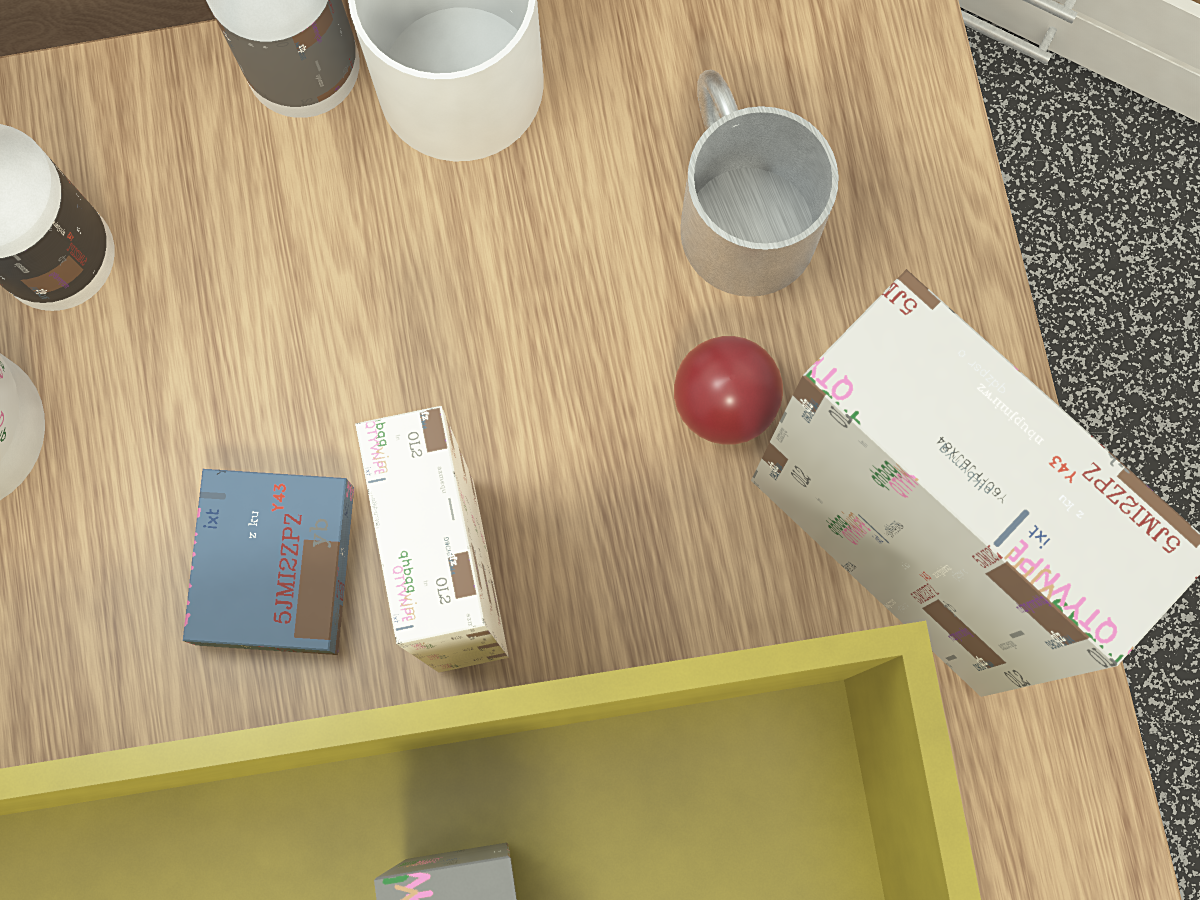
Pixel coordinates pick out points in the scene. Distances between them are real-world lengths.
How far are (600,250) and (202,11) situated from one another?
33.6 centimetres

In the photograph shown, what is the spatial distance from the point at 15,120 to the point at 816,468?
1.578 ft

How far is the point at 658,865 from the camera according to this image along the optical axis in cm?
82.2

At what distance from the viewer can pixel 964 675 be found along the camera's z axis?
32.70 inches

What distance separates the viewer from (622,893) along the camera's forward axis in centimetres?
81.9

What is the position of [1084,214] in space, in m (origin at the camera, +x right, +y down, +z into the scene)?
(0.468, -0.228, 1.613)

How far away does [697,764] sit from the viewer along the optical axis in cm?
83.1

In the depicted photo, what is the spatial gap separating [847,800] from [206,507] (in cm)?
35.0

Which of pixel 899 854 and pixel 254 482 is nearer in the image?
pixel 899 854

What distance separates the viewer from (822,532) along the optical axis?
826 mm

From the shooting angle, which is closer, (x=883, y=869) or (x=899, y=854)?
(x=899, y=854)

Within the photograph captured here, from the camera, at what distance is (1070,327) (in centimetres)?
159.1

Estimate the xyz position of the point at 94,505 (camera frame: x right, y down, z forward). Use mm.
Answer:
(-261, 29, 860)

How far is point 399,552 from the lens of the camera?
67.7 cm

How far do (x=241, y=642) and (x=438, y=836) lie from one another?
0.14 meters

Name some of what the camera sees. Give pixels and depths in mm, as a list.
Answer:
- mug (754, 194): 888 mm
- box (269, 562): 825 mm

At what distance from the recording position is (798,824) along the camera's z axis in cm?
82.5
